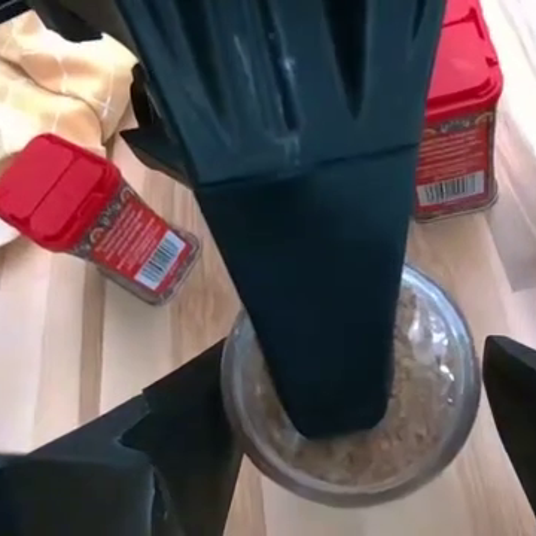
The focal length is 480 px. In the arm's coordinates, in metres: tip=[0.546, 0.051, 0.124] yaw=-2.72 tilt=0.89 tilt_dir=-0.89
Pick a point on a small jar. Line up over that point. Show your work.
Small jar: at (358, 469)
Where the gripper would land: (372, 352)
Gap right in the image ≈ -0.001 m
Gap up in the image ≈ -0.026 m
Image right, in the arm's axes = (cos(yaw), sin(yaw)) = (cos(-2.72), sin(-2.72)) = (-0.912, -0.409)
Image up, in the arm's axes = (-sin(yaw), cos(yaw)) = (0.409, -0.912)
Move = gap right × image right + gap up × image up = -0.001 × (-0.912, -0.409) + (-0.026) × (0.409, -0.912) = (-0.010, 0.024) m
Target = tip + move = (0.546, 0.051) + (-0.010, 0.024) = (0.536, 0.075) m
Distance to move = √((-0.010)² + 0.024²) = 0.026 m
Lined up before moving (within 0.02 m)? 0.026 ≥ 0.02, so no
